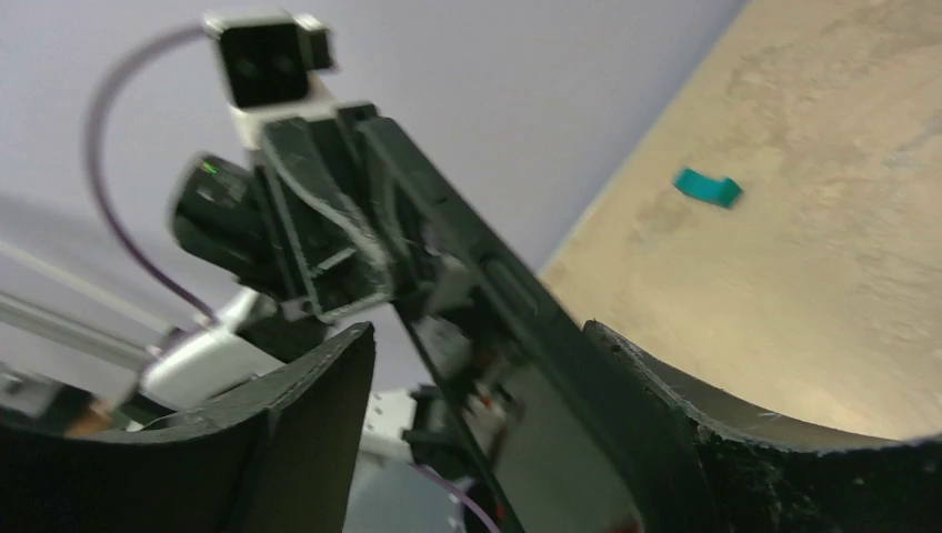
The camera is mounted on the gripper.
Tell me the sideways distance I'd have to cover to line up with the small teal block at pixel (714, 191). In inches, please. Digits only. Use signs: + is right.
9.8

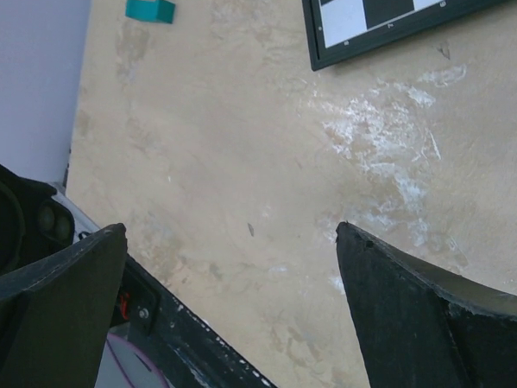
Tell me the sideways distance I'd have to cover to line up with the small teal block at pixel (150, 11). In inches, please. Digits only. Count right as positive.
-4.0

